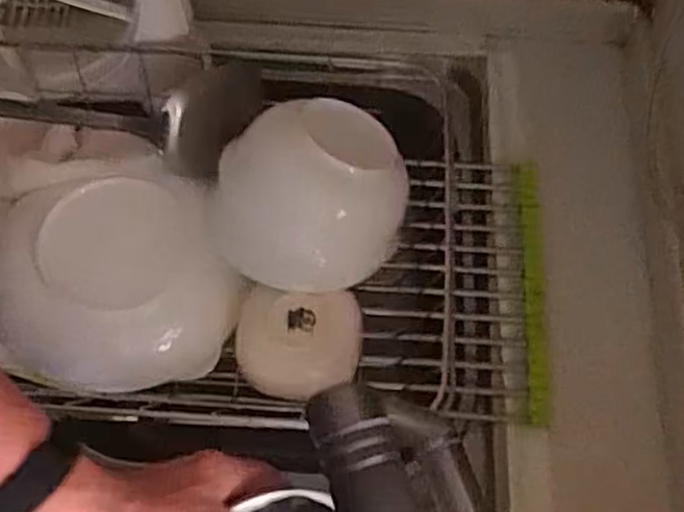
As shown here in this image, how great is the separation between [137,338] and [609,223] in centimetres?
46.1

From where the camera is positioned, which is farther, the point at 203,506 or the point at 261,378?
the point at 261,378

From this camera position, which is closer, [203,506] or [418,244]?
[203,506]

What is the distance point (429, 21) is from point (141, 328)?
420 mm

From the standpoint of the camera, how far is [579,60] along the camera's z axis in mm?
702

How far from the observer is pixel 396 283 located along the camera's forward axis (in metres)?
0.57

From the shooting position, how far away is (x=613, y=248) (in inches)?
27.19

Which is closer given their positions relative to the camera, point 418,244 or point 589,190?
point 418,244

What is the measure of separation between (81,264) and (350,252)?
20.0 cm

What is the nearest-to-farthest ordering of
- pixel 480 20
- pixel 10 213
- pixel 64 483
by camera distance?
pixel 64 483 → pixel 10 213 → pixel 480 20

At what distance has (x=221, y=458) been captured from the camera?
0.44m

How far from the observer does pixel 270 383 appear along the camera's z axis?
517mm

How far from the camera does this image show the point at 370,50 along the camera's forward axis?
726mm

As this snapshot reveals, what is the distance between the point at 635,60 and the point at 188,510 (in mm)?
573

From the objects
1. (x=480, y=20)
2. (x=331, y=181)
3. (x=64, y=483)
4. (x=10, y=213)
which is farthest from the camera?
(x=480, y=20)

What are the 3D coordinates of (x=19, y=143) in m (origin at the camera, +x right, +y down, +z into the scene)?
(-0.252, -0.088, 0.544)

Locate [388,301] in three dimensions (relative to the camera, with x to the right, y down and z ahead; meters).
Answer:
(0.038, 0.036, 0.567)

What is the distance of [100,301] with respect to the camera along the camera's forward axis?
50.0 centimetres

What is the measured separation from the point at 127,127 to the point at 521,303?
0.34m

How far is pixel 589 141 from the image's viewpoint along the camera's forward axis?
2.319ft

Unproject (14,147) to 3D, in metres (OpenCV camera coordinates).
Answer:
(-0.257, -0.085, 0.545)

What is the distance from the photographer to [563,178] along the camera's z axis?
0.72 m

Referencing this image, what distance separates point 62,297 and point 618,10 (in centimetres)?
54.9
